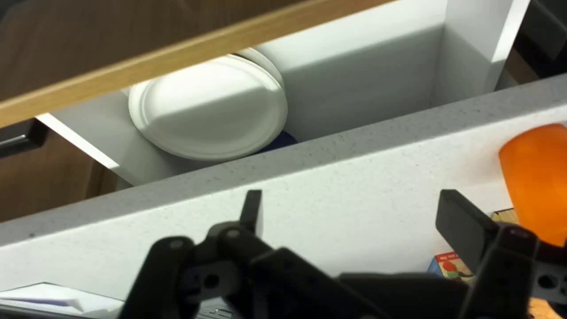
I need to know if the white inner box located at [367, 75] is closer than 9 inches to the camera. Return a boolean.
False

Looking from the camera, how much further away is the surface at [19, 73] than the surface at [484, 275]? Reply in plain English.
It's 5 inches farther away.

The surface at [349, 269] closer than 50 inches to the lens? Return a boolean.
True

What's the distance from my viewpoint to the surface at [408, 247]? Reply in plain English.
The camera is 18 inches from the surface at [408, 247].

